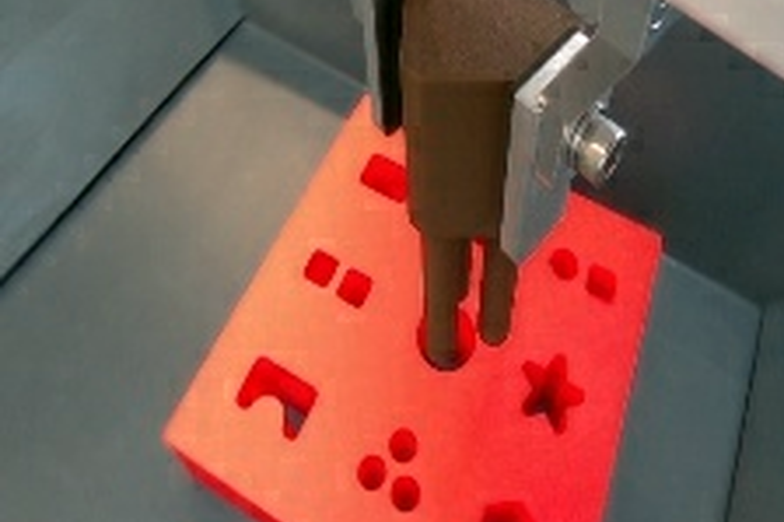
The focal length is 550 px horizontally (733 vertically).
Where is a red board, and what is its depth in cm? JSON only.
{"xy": [316, 411], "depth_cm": 30.8}
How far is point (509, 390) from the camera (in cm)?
31.8
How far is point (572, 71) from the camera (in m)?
0.11
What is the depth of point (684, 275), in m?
0.42
